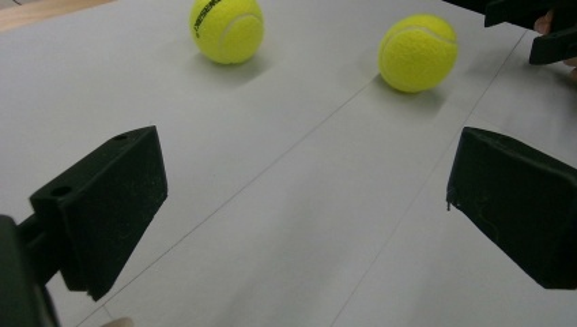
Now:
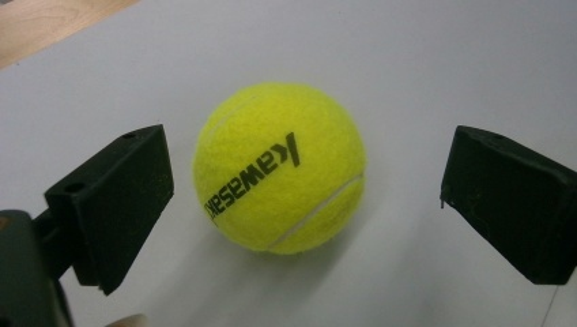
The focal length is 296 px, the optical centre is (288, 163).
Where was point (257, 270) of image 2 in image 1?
[216, 78]
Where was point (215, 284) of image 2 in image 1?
[195, 81]
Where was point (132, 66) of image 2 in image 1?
[154, 12]
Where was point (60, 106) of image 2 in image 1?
[115, 24]
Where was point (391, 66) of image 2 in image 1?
[296, 21]
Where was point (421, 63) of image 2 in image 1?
[313, 21]
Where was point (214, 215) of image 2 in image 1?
[197, 28]
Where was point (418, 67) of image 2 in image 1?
[311, 22]
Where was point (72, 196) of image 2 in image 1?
on the gripper
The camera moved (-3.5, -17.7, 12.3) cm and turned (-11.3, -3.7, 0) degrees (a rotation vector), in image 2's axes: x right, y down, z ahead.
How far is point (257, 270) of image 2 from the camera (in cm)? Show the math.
Match in image 1: (216, 78)
Lens distortion: small
With the camera's turn undone = (216, 78) rotated by (11.3, 3.7, 0) degrees = (231, 12)
Disparity in y = 12 - 270 = -258 px
Pixels from centre = 12 - 163 = -151 px
Depth = (focal length * move down - pixels from centre * move ahead) / disparity = (296 * (-17.7) - (-151) * 12.3) / (-258) = (-5239.2 - (-1857.3)) / (-258) = -3381.9 / (-258) = 13.1 cm
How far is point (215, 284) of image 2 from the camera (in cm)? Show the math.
Match in image 1: (195, 81)
Lens distortion: small
With the camera's turn undone = (195, 81) rotated by (11.3, 3.7, 0) degrees = (209, 16)
Disparity in y = 16 - 284 = -268 px
Pixels from centre = 16 - 163 = -147 px
Depth = (focal length * move down - pixels from centre * move ahead) / disparity = (296 * (-17.7) - (-147) * 12.3) / (-268) = (-5239.2 - (-1808.1)) / (-268) = -3431.1 / (-268) = 12.8 cm
